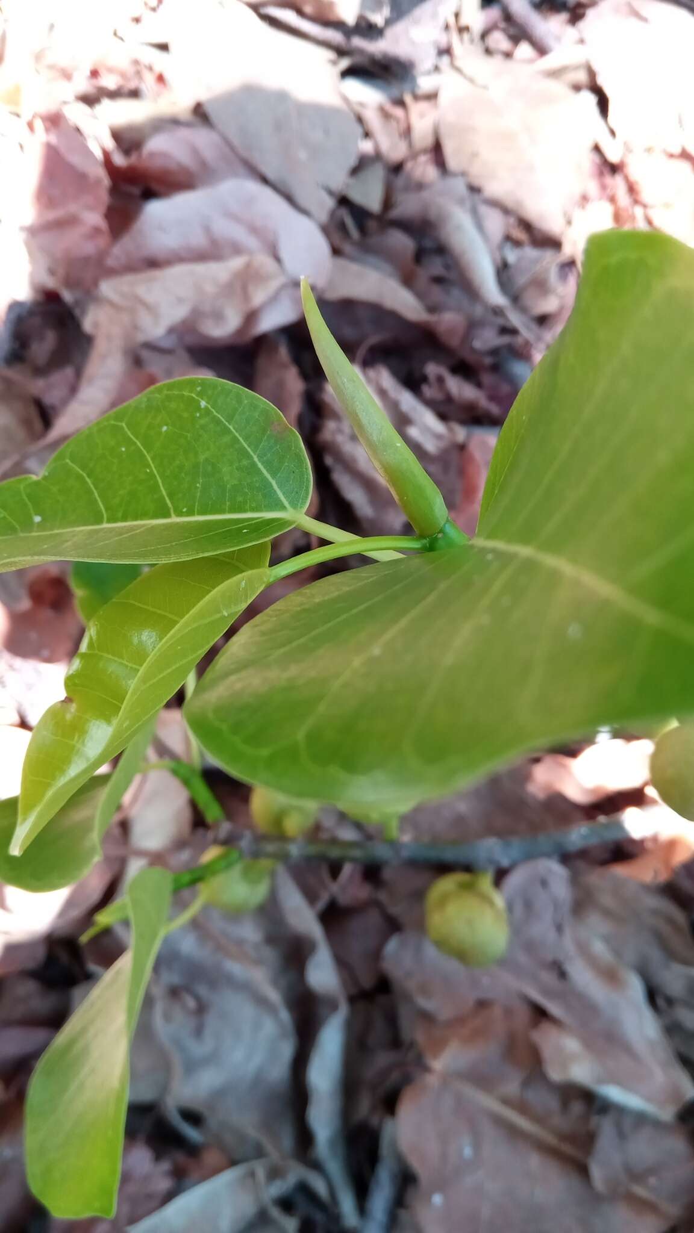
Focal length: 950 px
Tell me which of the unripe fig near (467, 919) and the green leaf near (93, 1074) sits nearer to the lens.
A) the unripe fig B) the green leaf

B) the green leaf

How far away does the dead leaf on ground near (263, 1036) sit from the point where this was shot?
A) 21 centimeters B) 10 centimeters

A) 21 centimeters

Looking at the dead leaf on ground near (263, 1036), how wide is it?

5 centimeters

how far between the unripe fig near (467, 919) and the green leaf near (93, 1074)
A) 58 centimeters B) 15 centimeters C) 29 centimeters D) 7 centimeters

D) 7 centimeters

